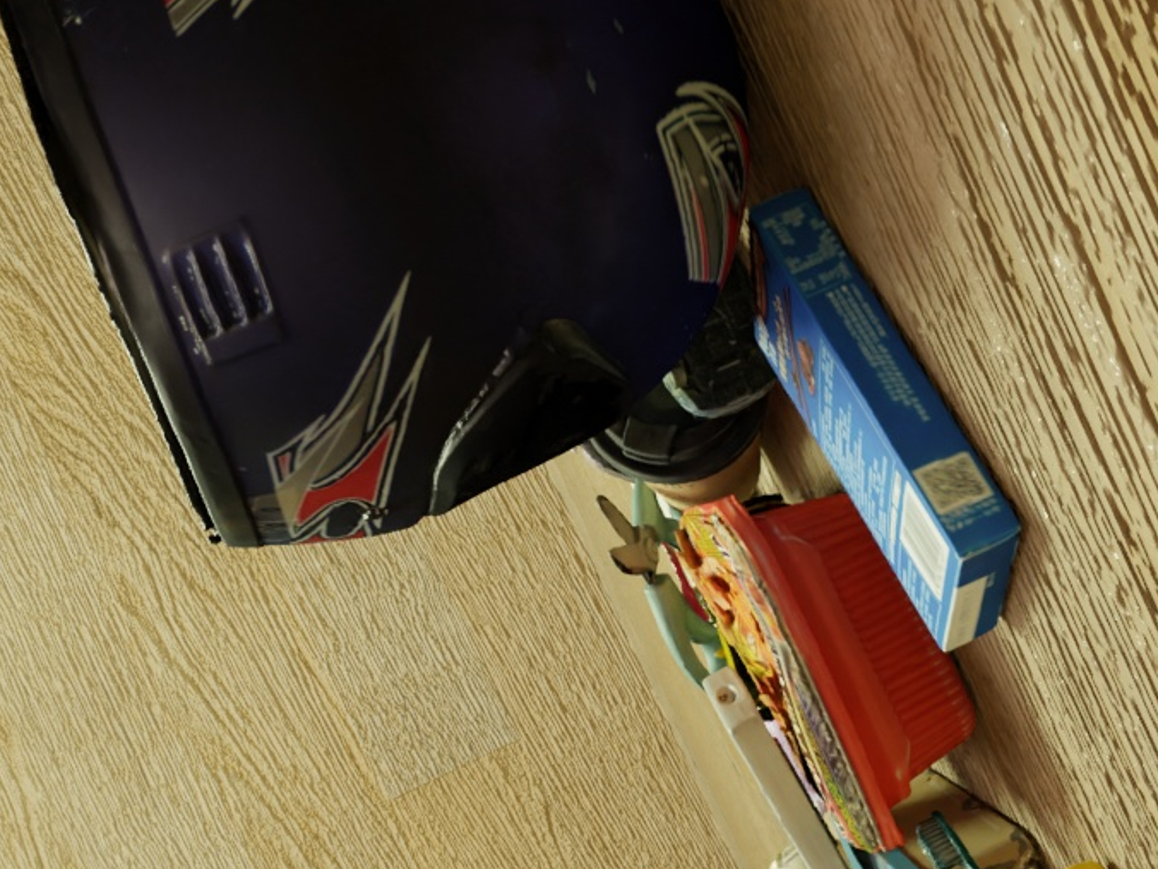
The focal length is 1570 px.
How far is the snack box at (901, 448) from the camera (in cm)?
57.0
